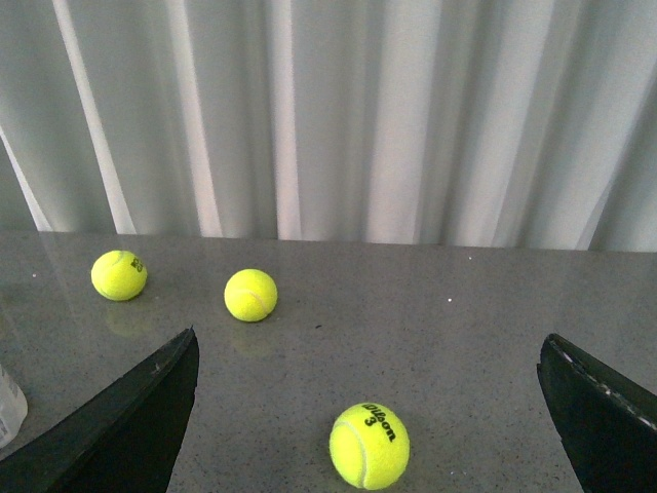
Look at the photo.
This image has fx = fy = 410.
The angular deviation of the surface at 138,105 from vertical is 4°.
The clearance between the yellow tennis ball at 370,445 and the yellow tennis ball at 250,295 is 20.1 centimetres.
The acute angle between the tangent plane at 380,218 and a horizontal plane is 88°.
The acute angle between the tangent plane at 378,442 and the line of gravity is 62°.
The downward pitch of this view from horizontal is 29°.
